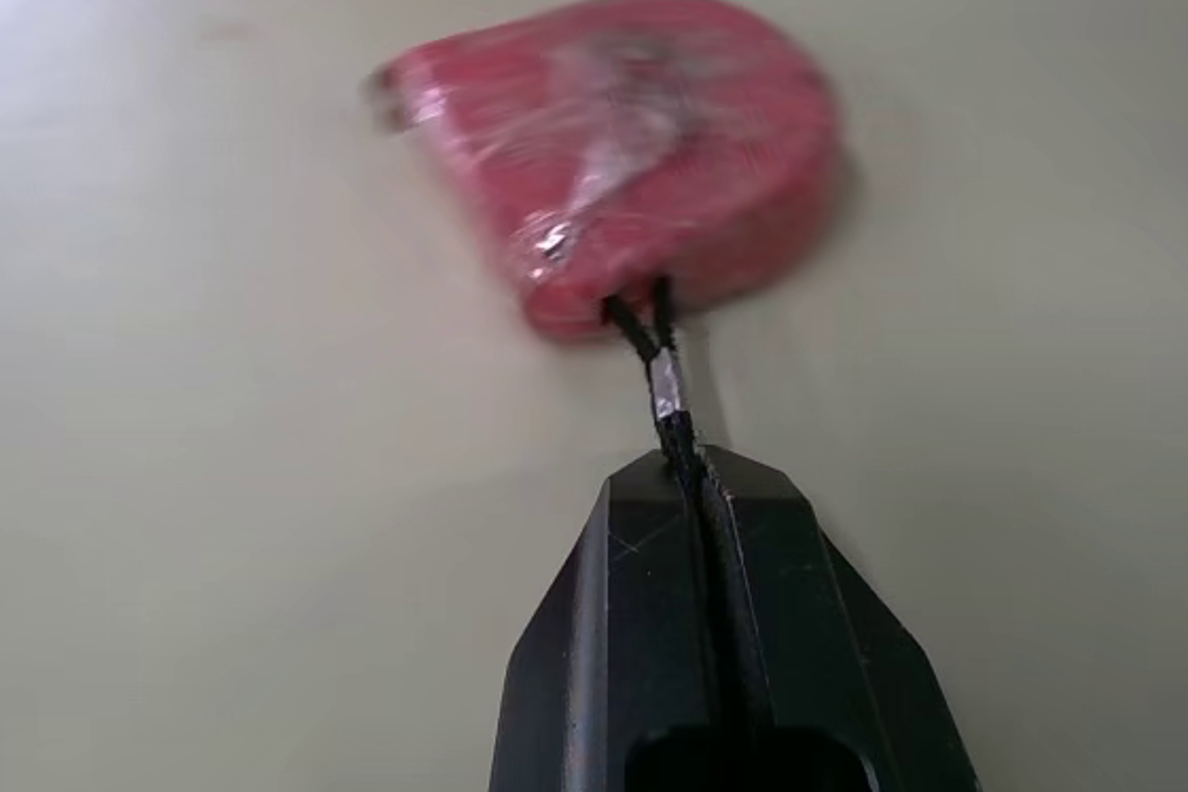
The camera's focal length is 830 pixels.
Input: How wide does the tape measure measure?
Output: Approximately 5.7 centimetres.
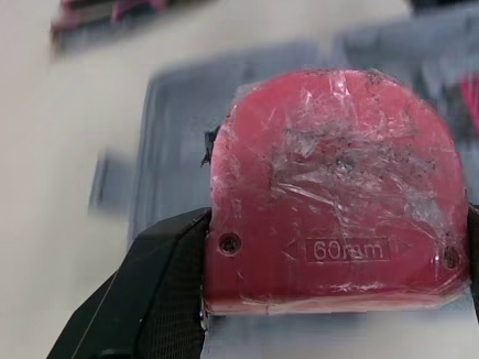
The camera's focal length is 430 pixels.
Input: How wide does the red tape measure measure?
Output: Approximately 5.7 centimetres.
